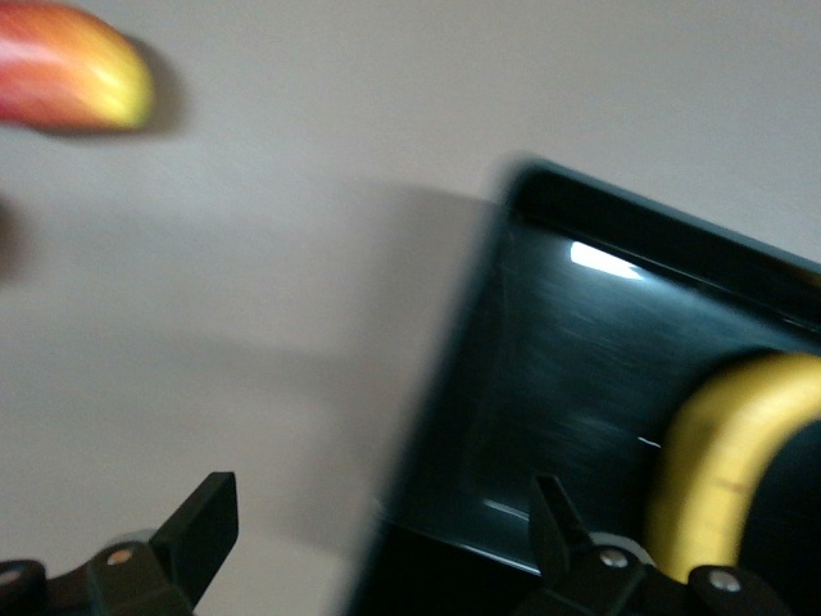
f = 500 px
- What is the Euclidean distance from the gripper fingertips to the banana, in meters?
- 0.218 metres.
